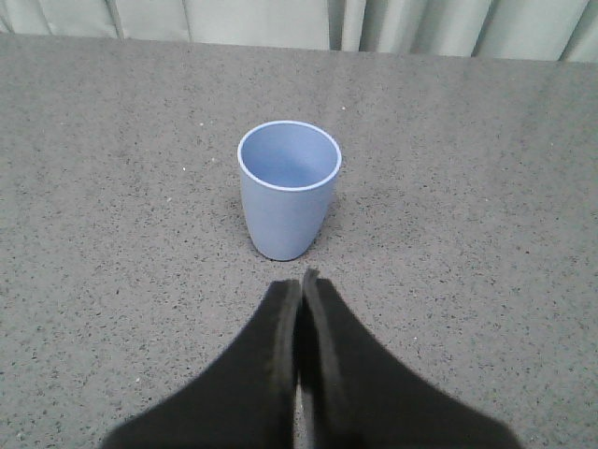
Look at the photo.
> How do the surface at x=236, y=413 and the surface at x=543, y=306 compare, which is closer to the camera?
The surface at x=236, y=413
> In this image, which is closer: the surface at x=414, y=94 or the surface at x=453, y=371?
The surface at x=453, y=371
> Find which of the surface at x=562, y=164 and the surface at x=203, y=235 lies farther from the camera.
The surface at x=562, y=164
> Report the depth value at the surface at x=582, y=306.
0.400 m
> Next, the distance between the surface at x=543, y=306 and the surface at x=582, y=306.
0.036 m
